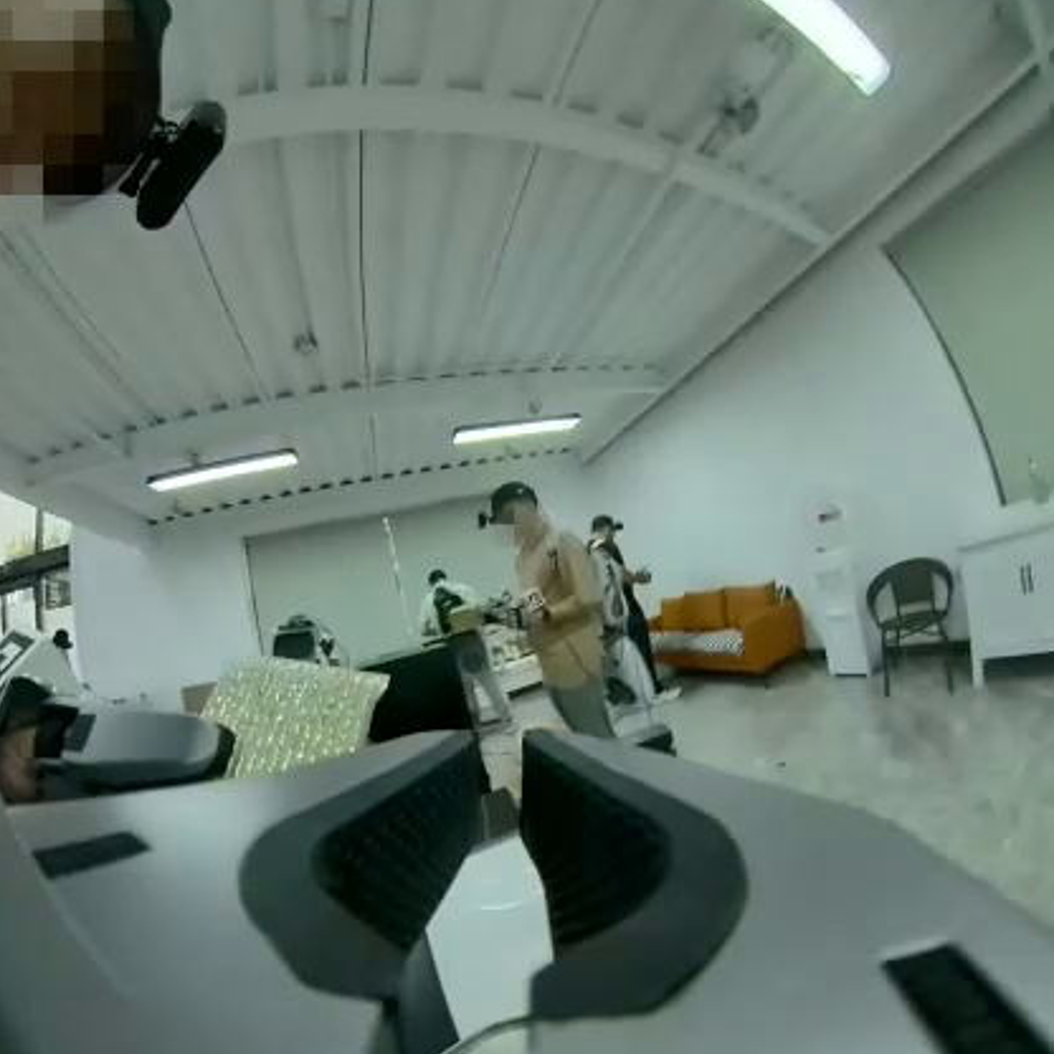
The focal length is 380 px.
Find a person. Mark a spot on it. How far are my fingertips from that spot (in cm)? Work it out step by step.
Where the fingertips would meet: pixel (477, 723), depth ≈ 10.7 cm
Person: pixel (553, 589), depth ≈ 161.0 cm
Ahead = object depth - fingertip depth = 161.0 - 10.7 = 150.3 cm
Right of the fingertips ≈ 23.3 cm
Down from the fingertips ≈ 14.1 cm
Distance = √(ahead² + right² + down²) = √(150.3² + 23.3² + 14.1²) = 152.7 cm
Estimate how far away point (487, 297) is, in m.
2.204
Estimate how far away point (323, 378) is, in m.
2.527
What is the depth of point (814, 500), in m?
2.454
